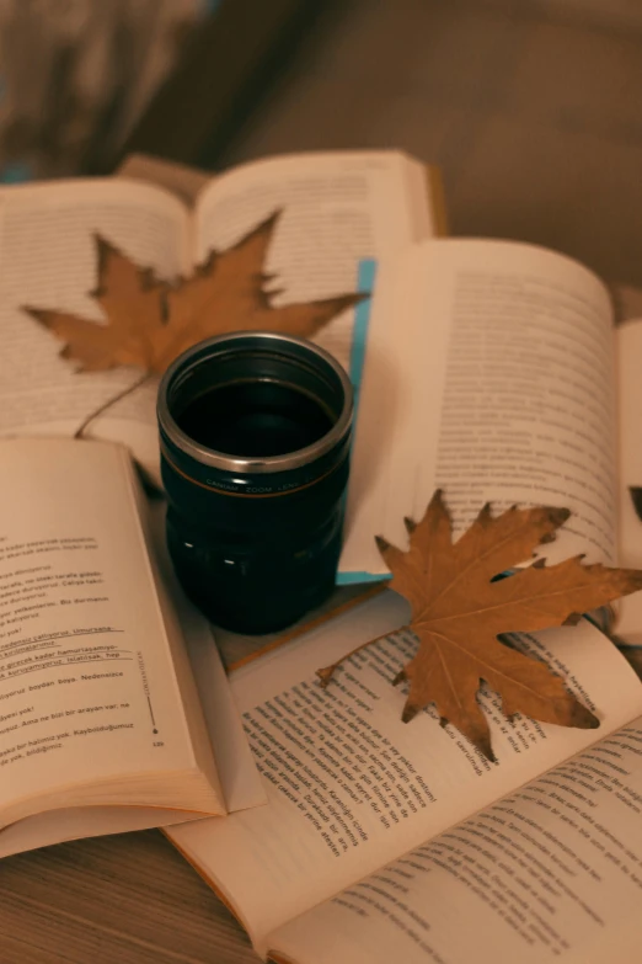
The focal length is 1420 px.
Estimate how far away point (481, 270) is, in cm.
68.5
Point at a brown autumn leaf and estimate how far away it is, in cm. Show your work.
Position in the image: (180, 308)
Opposite edges: (39, 323), (362, 296)
Size in pixels = √((362 − 39)² + (323 − 296)²) = 324 px
True size ≈ 15.2 cm
Distance = focal length × true size / size in pixels = 1420 × 15.2 / 324 = 66.6 cm
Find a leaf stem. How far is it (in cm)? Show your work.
Position in the image: (111, 403)
Opposite edges: (74, 433), (150, 372)
Size in pixels = √((150 − 74)² + (433 − 372)²) = 97 px
True size ≈ 4.3 cm
Distance = focal length × true size / size in pixels = 1420 × 4.3 / 97 = 62.9 cm
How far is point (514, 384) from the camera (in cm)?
64.3
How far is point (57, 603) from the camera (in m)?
0.548
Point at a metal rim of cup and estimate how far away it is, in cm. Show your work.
Position in the image: (255, 462)
Opposite edges: (159, 398), (351, 408)
Size in pixels = √((351 − 159)² + (408 − 398)²) = 192 px
True size ≈ 7.2 cm
Distance = focal length × true size / size in pixels = 1420 × 7.2 / 192 = 53.2 cm
